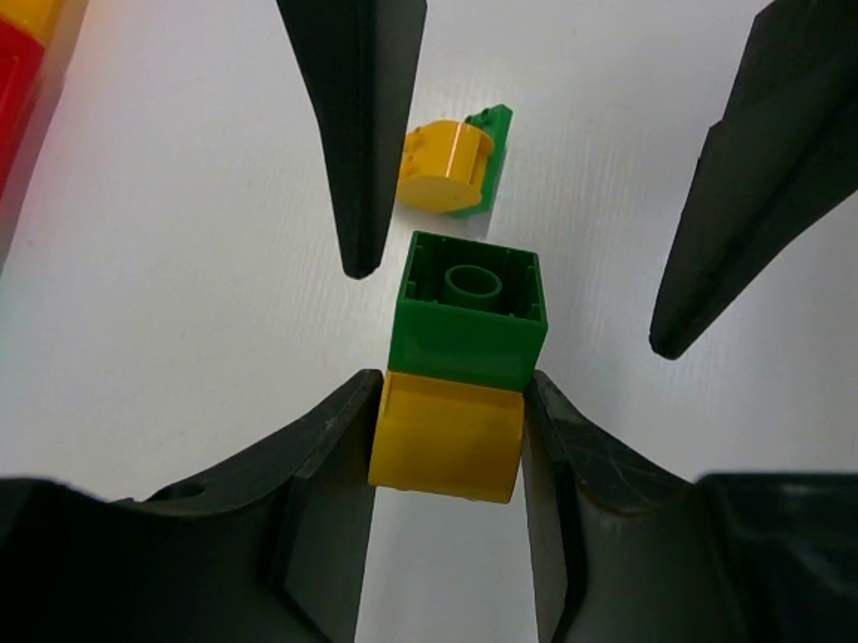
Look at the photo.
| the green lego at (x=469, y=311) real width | 32mm |
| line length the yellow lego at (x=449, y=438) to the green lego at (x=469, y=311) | 28mm |
